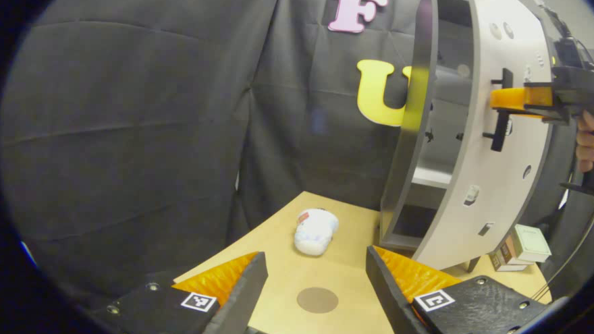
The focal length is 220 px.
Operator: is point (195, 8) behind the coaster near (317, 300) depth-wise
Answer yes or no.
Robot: yes
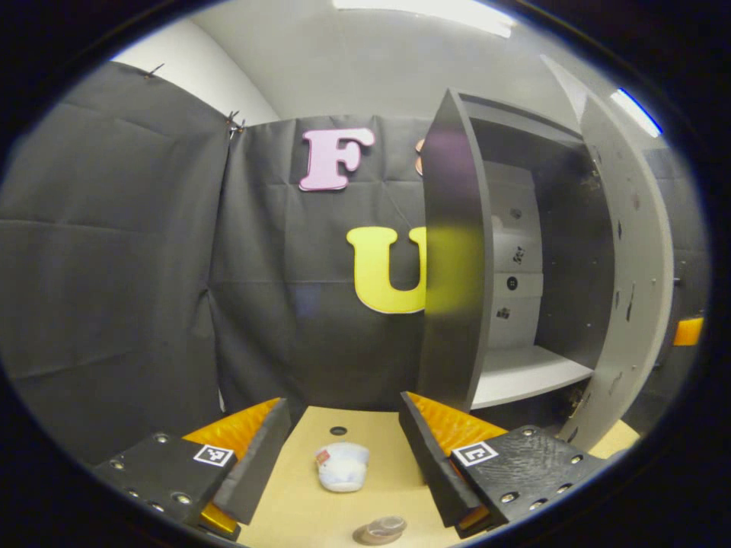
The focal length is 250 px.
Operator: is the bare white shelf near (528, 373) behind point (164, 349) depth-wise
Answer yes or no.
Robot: no
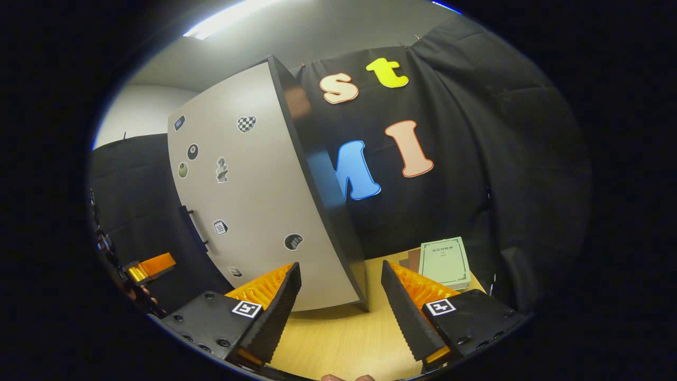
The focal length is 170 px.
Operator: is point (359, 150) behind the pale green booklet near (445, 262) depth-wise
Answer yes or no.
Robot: yes
